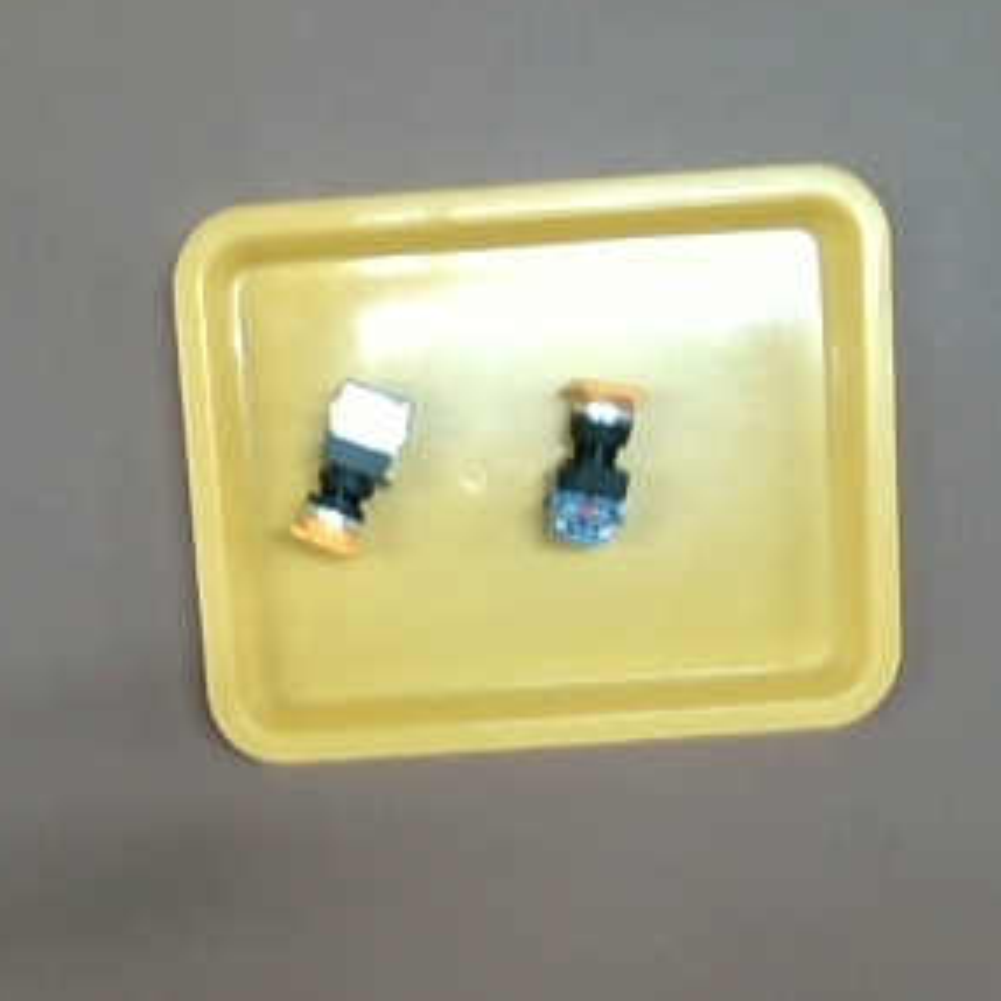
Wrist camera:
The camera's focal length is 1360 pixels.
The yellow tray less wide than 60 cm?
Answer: Yes.
